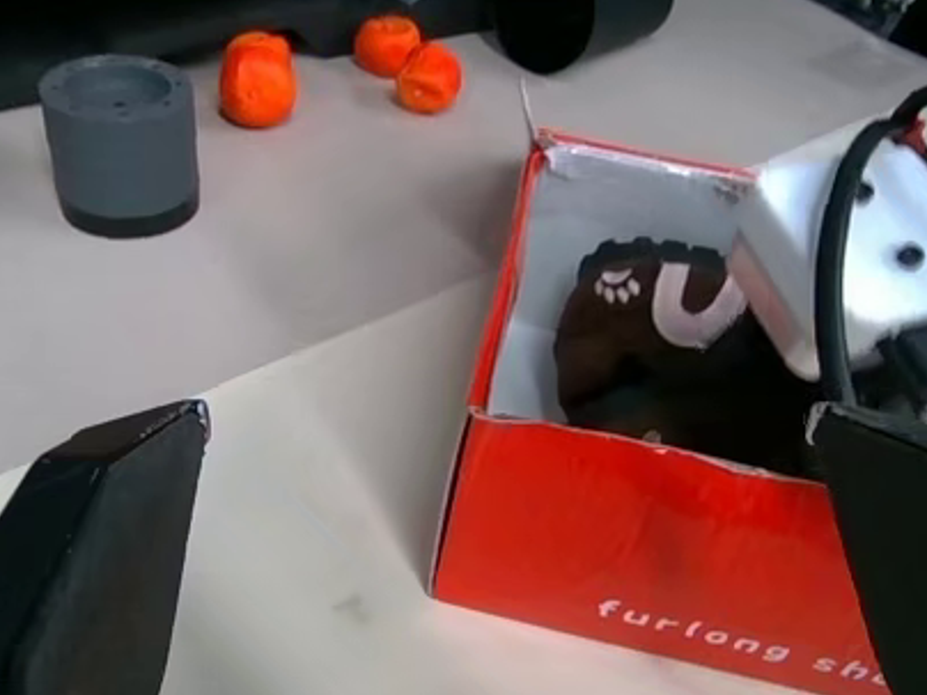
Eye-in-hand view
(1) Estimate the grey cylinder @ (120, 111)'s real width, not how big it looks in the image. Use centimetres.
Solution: 5.9
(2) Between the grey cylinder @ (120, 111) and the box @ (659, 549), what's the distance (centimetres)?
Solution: 27.7
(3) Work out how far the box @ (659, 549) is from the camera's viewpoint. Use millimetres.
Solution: 251
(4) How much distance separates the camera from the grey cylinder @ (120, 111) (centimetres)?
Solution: 37.1
